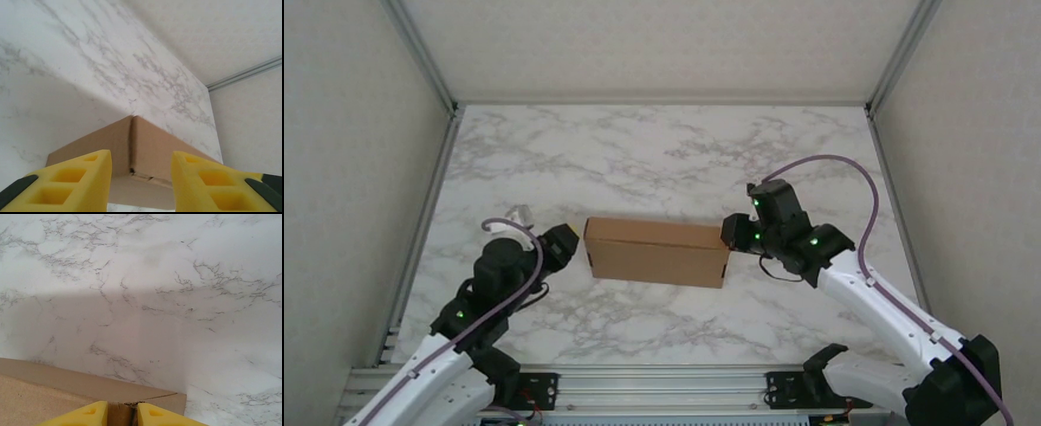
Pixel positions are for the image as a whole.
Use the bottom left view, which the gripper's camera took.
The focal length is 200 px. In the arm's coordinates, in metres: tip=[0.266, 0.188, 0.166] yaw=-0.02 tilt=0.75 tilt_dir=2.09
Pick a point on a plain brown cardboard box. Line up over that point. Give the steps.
Plain brown cardboard box: at (22, 400)
Spot straight below the gripper: (123, 412)
Gap right in the image ≈ -0.074 m
Gap up in the image ≈ 0.001 m
Image right, in the arm's axes = (cos(yaw), sin(yaw)) = (cos(-0.02), sin(-0.02)) = (1.000, -0.020)
Image up, in the arm's axes = (-sin(yaw), cos(yaw)) = (0.020, 1.000)
Move = gap right × image right + gap up × image up = -0.074 × (1.000, -0.020) + 0.001 × (0.020, 1.000) = (-0.074, 0.002) m
Goal = tip + move = (0.266, 0.188) + (-0.074, 0.002) = (0.192, 0.190) m
Distance to move = √((-0.074)² + 0.002²) = 0.074 m
Lined up already (within 0.02 m)? 0.074 ≥ 0.02, so no
